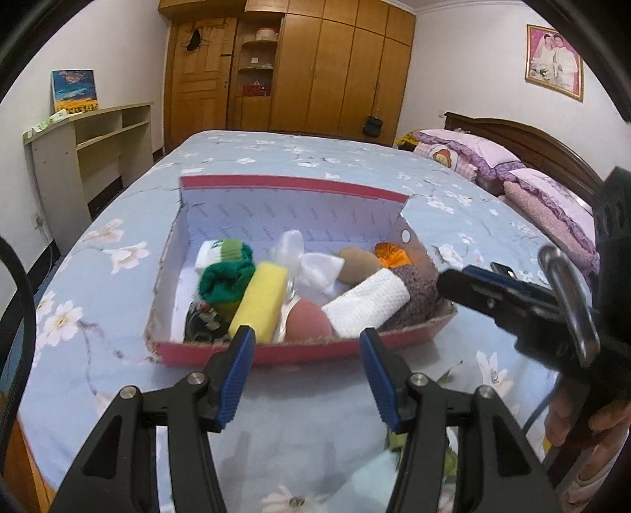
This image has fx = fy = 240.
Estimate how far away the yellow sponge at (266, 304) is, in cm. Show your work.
Actual span ≈ 2.8 cm
Opposite edges: (243, 297), (280, 309)
Span in the image = √((280 - 243)² + (309 - 297)²) = 39 px
Distance = focal length · actual span / span in the image = 240 · 2.8 / 39 = 17.2 cm
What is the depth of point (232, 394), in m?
0.078
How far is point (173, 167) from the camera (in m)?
0.548
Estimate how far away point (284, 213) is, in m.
0.282
